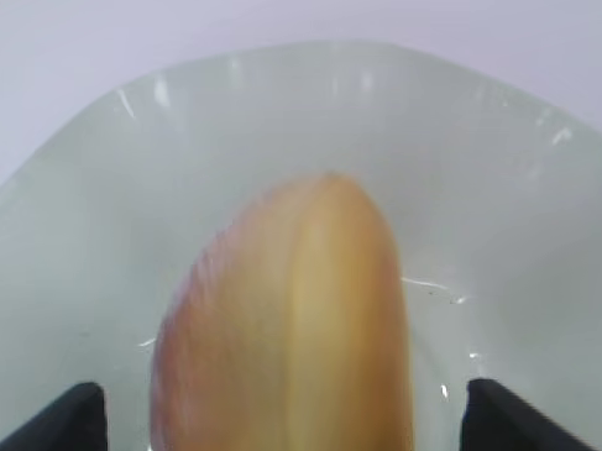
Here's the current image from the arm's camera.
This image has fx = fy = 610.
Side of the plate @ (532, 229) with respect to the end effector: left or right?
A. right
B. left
A. right
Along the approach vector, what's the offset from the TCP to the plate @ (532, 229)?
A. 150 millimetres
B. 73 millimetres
B. 73 millimetres
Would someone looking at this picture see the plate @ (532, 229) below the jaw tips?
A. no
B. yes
A. no
